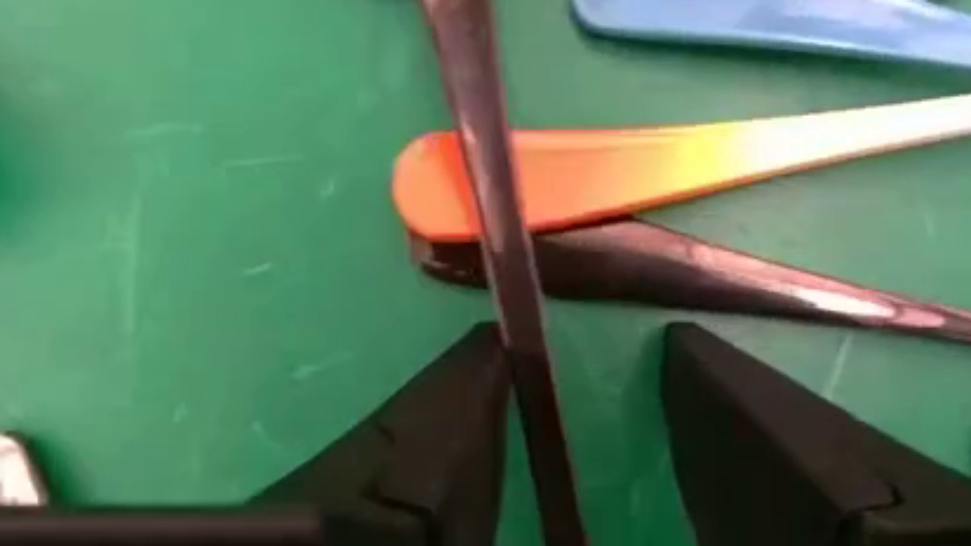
Q1. Which horizontal direction does the dark metal spoon handle at x=471, y=154 take toward the orange-red handle at x=699, y=165 in this image, right or left?
A1. right

Q2. For the gripper to avoid the dark metal spoon handle at x=471, y=154, is the correct image-space direction down or up?
A2. down

